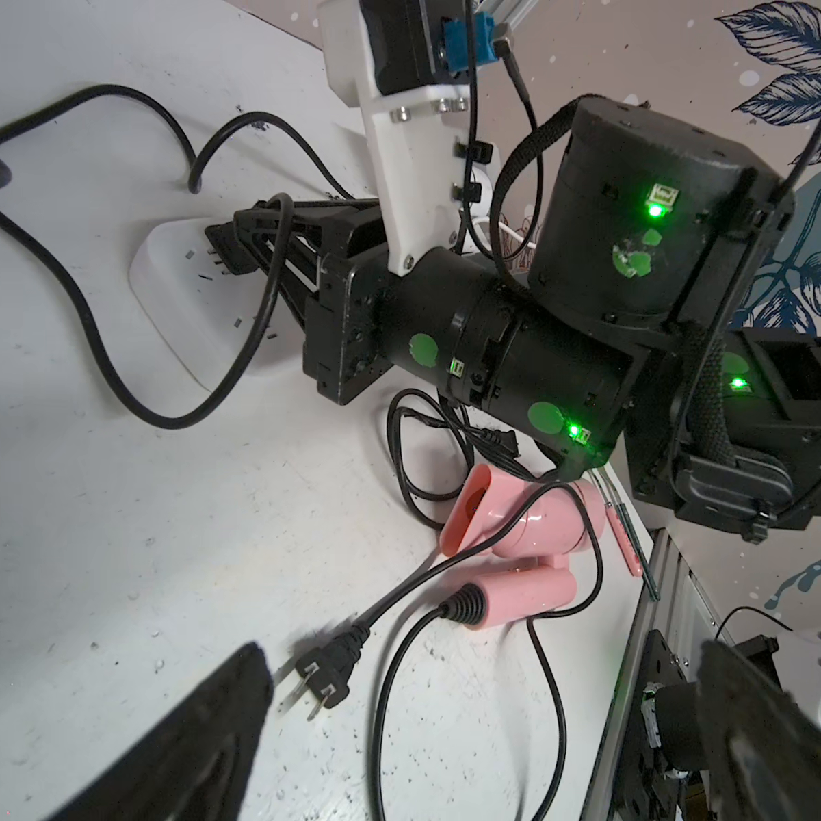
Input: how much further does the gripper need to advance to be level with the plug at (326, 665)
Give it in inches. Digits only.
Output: 3.3
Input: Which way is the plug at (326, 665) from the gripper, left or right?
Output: left
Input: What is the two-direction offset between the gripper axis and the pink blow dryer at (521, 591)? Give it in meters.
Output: right by 0.031 / down by 0.182
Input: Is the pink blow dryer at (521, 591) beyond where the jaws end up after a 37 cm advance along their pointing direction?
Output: No.
